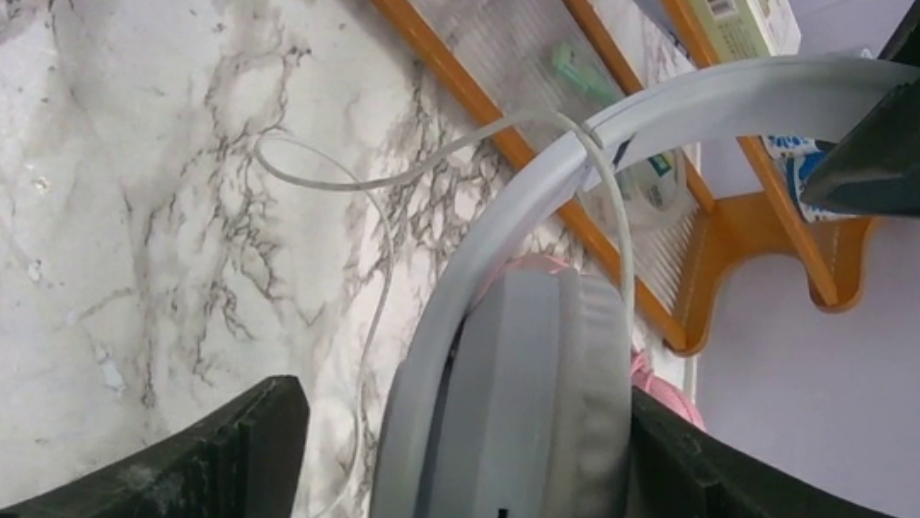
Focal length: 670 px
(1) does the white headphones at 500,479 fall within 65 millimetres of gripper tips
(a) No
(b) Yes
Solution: b
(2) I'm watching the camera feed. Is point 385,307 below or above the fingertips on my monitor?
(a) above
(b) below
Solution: a
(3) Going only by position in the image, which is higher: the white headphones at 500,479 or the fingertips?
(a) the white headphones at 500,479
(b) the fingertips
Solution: b
